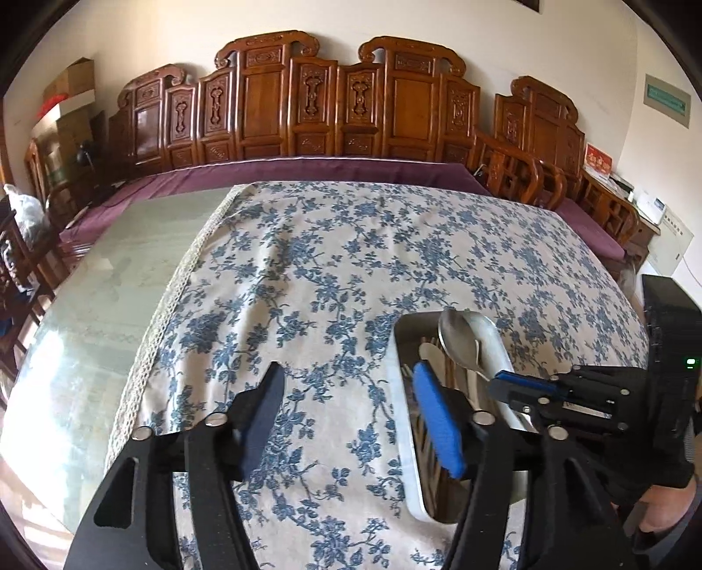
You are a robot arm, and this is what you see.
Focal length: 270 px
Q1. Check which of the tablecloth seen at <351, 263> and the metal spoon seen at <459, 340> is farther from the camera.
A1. tablecloth

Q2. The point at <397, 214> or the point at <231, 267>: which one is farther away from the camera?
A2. point at <397, 214>

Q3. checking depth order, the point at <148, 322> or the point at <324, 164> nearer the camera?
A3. point at <148, 322>

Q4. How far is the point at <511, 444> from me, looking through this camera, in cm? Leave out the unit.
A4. 6.9

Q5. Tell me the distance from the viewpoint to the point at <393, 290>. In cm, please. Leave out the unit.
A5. 37.7

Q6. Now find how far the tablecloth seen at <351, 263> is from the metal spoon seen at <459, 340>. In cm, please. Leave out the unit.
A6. 20.1

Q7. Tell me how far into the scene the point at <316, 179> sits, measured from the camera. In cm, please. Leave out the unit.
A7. 92.0

